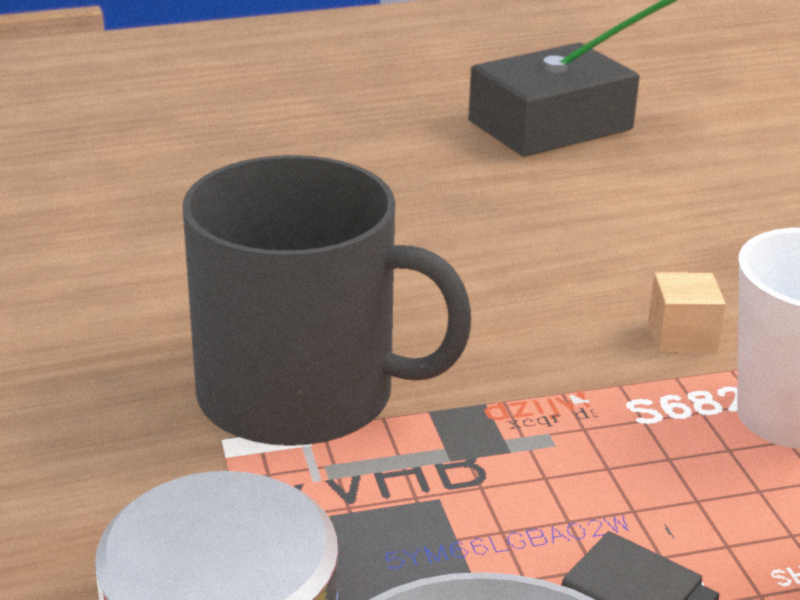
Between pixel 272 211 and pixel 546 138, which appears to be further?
pixel 546 138

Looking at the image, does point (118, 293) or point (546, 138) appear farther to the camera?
point (546, 138)

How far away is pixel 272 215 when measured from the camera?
2.036ft

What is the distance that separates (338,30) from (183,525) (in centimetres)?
59.0

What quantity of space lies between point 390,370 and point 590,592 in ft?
0.469

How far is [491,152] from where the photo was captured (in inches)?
32.97

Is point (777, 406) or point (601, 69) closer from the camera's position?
point (777, 406)

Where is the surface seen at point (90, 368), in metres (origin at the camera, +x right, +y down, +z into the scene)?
(-0.143, 0.032, 0.633)

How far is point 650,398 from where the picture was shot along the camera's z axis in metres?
0.619

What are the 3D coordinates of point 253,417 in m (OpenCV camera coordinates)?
(-0.062, 0.050, 0.579)

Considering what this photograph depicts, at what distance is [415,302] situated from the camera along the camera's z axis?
0.688 meters

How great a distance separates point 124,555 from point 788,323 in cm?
27.6

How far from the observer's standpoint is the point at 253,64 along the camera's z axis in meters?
0.948

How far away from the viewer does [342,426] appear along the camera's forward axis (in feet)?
1.926

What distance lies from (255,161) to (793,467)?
267 millimetres

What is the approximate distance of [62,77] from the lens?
922 mm

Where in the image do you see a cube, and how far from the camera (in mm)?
[686, 312], 642 mm

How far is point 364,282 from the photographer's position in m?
0.558
